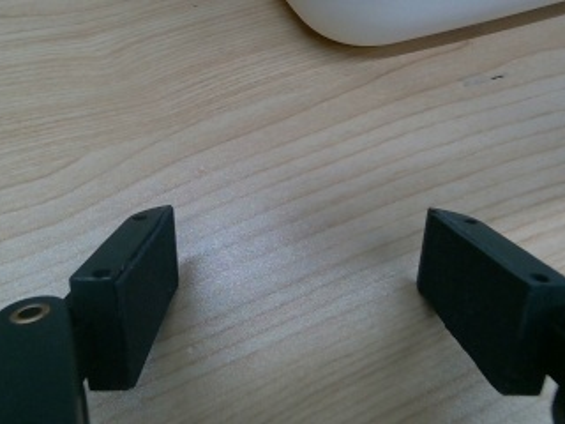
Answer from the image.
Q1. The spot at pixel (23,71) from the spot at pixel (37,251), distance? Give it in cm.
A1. Straight line: 7.9 centimeters.

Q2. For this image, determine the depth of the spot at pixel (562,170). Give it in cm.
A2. Somewhere near 13.1 centimeters.

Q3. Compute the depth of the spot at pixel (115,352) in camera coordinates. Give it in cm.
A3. Roughly 6.4 centimeters.

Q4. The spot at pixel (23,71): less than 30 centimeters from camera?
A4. yes

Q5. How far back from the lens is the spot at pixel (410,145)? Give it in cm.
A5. 13.3 centimeters or so.

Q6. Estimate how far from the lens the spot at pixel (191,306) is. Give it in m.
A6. The camera is 0.103 meters from the spot at pixel (191,306).

